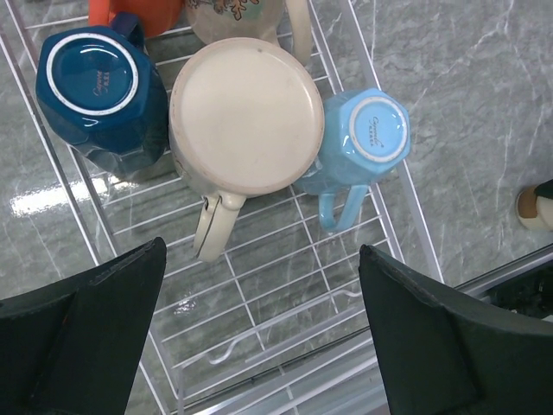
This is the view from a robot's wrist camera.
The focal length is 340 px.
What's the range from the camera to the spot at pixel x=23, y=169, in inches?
Approximately 12.3 inches.
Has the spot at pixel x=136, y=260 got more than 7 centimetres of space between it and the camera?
Yep.
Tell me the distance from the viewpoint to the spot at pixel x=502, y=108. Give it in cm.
Approximately 47.7 centimetres.
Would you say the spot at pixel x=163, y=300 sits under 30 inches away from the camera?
Yep.
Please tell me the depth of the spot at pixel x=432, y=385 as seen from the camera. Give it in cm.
Approximately 8.0 centimetres.
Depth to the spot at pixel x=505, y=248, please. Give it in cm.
Approximately 47.6 centimetres.
